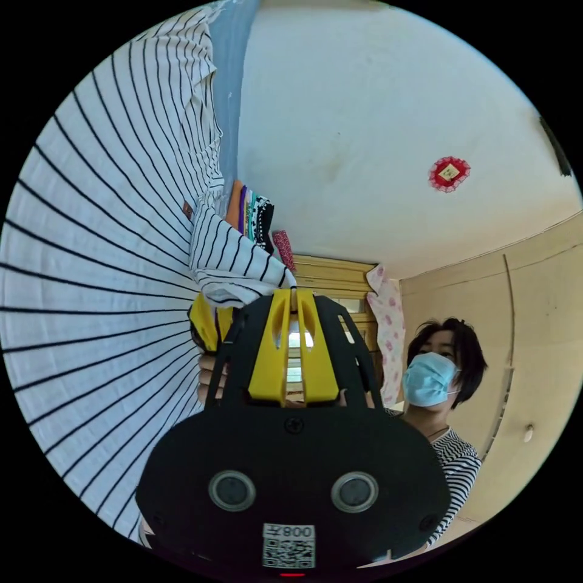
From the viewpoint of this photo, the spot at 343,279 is 2.6 metres away.
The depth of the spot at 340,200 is 1.3 metres.
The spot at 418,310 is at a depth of 2.9 metres.
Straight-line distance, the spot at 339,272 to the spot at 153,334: 2.6 metres.
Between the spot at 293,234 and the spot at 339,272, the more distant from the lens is the spot at 339,272.
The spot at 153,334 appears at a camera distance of 0.3 metres.
